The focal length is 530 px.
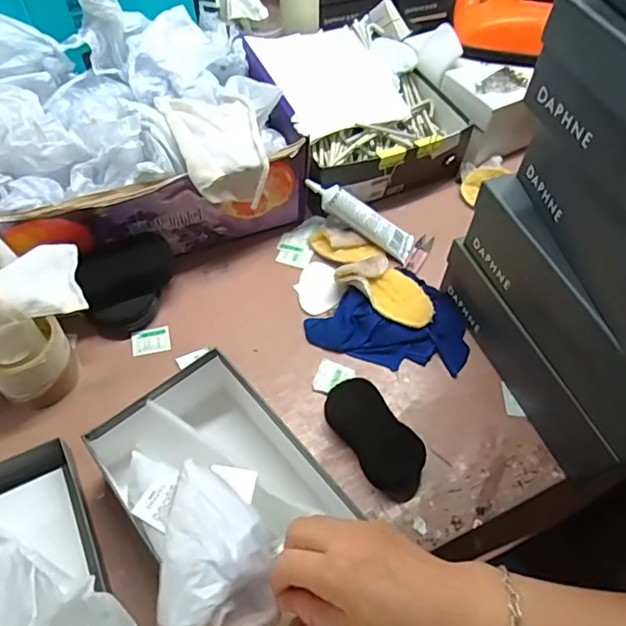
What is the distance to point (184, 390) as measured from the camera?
61.0 centimetres

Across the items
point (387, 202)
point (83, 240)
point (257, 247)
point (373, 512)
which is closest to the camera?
point (373, 512)

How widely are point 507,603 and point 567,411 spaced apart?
27.6cm

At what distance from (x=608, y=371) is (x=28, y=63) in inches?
30.06

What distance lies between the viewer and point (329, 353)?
0.655 metres

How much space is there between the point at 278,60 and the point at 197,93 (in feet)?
0.753

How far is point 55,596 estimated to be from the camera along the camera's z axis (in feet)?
1.323

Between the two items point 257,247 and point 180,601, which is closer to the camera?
point 180,601

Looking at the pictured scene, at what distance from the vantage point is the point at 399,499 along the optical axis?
0.552 meters

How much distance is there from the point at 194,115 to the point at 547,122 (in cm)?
39.6

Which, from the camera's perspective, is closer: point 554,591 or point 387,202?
point 554,591

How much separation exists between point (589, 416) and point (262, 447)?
0.335 metres

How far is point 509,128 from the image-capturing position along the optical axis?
2.617 feet

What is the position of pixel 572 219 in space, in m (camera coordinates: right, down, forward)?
(0.233, -0.084, 0.476)

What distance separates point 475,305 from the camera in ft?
2.109

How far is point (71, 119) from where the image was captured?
65.1 centimetres

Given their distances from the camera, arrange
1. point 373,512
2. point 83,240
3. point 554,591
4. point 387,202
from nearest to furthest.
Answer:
point 554,591 < point 373,512 < point 83,240 < point 387,202

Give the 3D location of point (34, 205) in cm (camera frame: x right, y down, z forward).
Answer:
(-30.9, -11.9, 58.9)

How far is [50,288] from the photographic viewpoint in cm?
58.5

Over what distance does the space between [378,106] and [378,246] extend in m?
0.238

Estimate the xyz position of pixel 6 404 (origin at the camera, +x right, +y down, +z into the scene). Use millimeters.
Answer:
(-348, 104, 603)

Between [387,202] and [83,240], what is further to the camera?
[387,202]

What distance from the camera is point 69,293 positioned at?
0.587 metres
